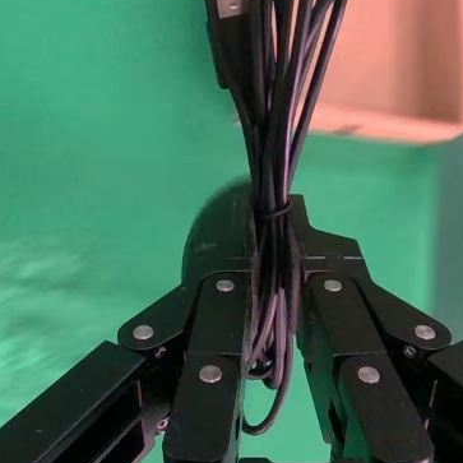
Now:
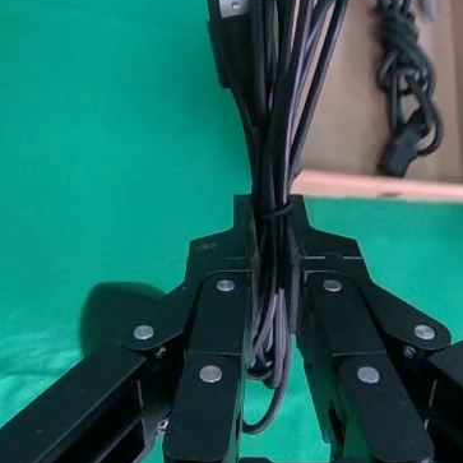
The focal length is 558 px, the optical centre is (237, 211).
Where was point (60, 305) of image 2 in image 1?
[29, 219]
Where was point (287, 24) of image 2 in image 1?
moved
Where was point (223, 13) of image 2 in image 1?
on the gripper
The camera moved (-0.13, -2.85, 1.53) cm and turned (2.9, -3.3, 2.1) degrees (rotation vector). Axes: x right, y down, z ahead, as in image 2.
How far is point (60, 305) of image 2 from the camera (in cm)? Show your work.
In image 1: (29, 219)
Lens distortion: small
With the camera's turn undone = (29, 219) rotated by (-2.9, 3.3, -2.1) degrees = (65, 254)
Parallax in y = 254 - 305 = -51 px
Pixels from centre = 254 - 211 = 43 px
Depth = (focal length · move down - pixels from centre · move ahead) / parallax = (558 · (-2.85) - 43 · 1.53) / (-51) = (-1590.3 - 65.79) / (-51) = -1656.09 / (-51) = 32.5 cm
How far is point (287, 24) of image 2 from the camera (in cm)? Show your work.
In image 1: it moved, so can't triangulate
Depth ≈ 13.2 cm
